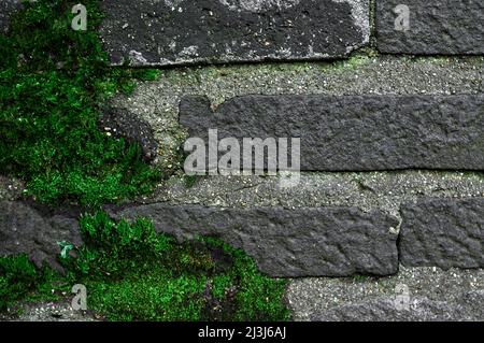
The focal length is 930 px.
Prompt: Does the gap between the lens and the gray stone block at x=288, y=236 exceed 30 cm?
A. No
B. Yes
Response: B

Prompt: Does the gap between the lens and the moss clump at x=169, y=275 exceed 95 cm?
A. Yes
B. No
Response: B

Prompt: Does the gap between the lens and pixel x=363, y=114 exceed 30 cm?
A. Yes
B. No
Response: A

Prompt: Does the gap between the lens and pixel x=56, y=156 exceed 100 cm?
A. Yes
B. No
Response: B

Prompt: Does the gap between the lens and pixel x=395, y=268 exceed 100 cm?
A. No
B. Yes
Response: A

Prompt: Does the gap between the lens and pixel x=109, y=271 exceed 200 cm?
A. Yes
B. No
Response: B

